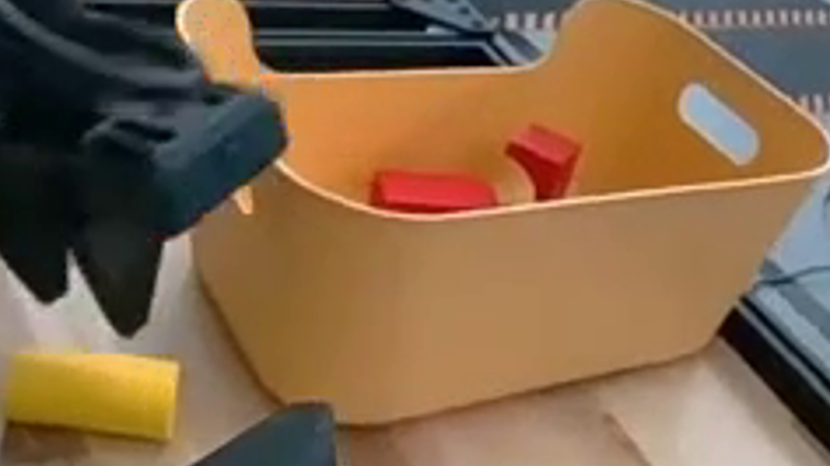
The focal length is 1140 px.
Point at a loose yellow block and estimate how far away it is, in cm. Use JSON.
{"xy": [92, 394], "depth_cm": 41.1}
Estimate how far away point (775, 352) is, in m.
0.554
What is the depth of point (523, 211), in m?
0.404
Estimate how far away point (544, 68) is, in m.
0.600
